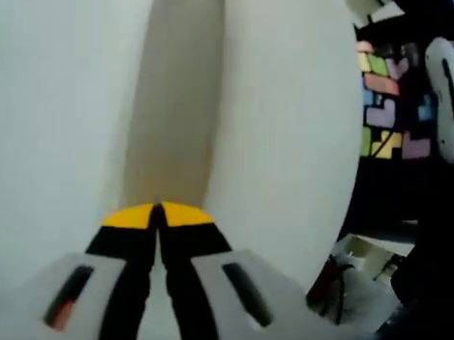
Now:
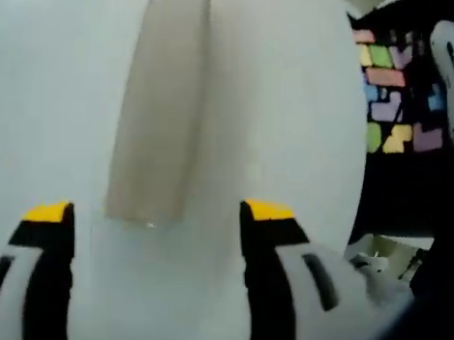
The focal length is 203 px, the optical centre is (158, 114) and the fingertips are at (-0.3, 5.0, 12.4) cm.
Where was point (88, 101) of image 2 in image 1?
[85, 93]
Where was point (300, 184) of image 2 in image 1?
[295, 185]
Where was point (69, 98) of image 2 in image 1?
[63, 88]
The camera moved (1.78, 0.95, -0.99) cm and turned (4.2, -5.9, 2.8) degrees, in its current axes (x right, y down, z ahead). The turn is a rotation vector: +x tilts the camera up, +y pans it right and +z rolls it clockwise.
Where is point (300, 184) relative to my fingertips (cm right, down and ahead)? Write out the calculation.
In image 1: (295, 185)
Lens distortion: large, but it mostly cancels out here
With the camera's turn undone = (295, 185) rotated by (-4.2, 5.9, -2.8) degrees = (337, 201)
Disparity in x = 337 − 300 = 37 px
Pixels from centre = 337 − 158 = 179 px
Depth = (focal length × move right − pixels from centre × move ahead) ÷ disparity = (203 × 1.78 − 179 × (-0.99)) ÷ 37 = (361.34 − (-177.21)) ÷ 37 = 538.55 ÷ 37 = 14.6 cm
Right of the camera ≈ 13.2 cm
Down from the camera ≈ 6.4 cm
Offset = (right, down, depth) − fingertips = (13.2, 6.4, 14.6) − (-0.3, 5.0, 12.4) = (13.5, 1.4, 2.2) cm
Between the fingers? no
